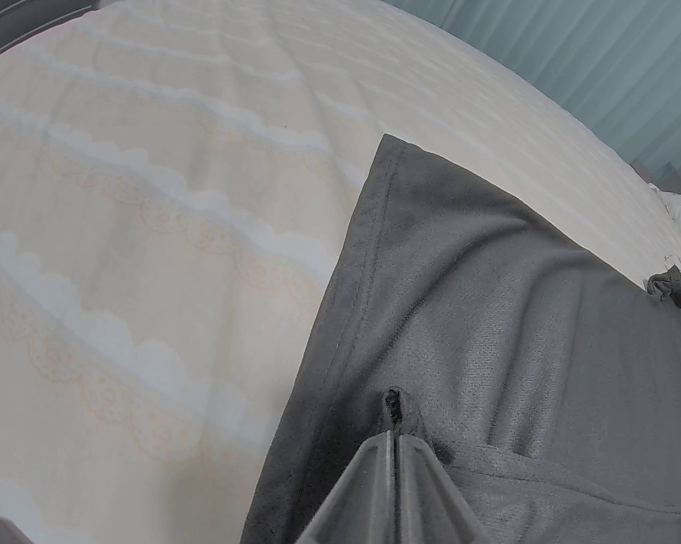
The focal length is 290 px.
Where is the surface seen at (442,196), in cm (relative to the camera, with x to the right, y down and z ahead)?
(6.6, -5.1, 17.9)

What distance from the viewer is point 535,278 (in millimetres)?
175

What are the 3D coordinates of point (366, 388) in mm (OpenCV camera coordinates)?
(9, 47, 109)

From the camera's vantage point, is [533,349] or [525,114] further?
[525,114]

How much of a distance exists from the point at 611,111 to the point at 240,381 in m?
1.82

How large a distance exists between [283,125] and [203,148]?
0.06 metres

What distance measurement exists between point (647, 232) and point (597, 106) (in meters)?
1.10

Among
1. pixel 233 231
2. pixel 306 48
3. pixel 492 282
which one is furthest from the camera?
pixel 306 48

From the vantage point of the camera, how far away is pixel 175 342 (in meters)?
0.10

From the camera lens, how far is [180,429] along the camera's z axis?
87 millimetres

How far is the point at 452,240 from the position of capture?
162mm

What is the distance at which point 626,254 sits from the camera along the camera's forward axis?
0.922 feet

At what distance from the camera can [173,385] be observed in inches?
3.74

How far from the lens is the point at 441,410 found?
0.11 metres

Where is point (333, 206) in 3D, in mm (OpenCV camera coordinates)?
(-5, -37, 163)

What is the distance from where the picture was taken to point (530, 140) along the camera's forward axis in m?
0.36

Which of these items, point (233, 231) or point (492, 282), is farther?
point (492, 282)

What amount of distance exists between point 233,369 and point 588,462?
19.6 centimetres

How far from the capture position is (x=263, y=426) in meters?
0.10

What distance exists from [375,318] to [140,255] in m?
0.11

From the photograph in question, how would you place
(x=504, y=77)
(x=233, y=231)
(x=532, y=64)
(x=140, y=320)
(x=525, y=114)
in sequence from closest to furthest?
(x=140, y=320) < (x=233, y=231) < (x=525, y=114) < (x=504, y=77) < (x=532, y=64)

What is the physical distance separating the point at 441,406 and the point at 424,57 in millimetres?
566

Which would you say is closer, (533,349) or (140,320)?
(140,320)
